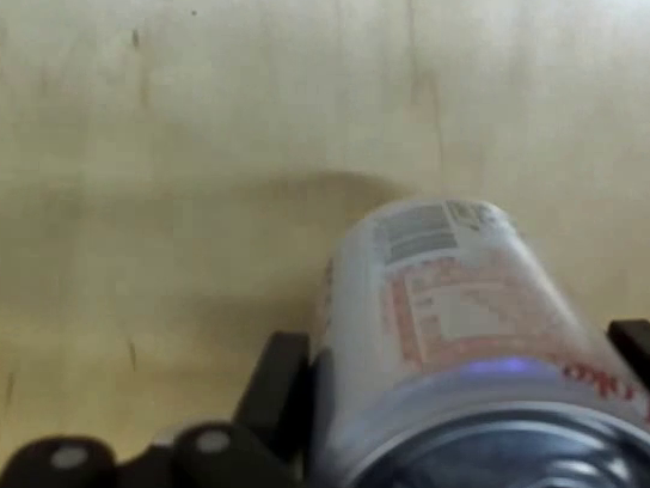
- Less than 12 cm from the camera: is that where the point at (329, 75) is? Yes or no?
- No.
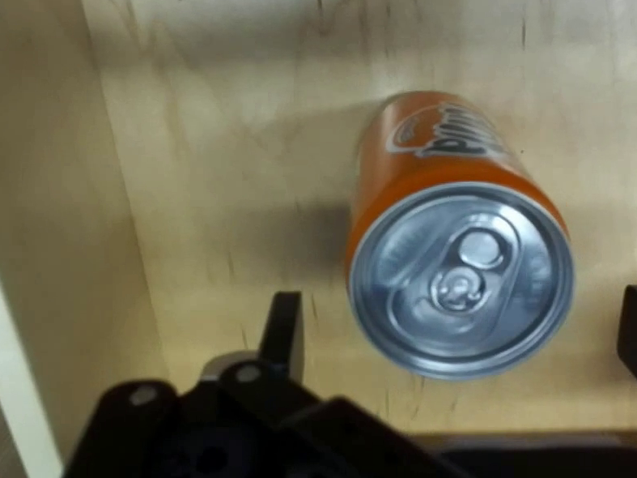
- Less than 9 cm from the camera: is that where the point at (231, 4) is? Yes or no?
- No.
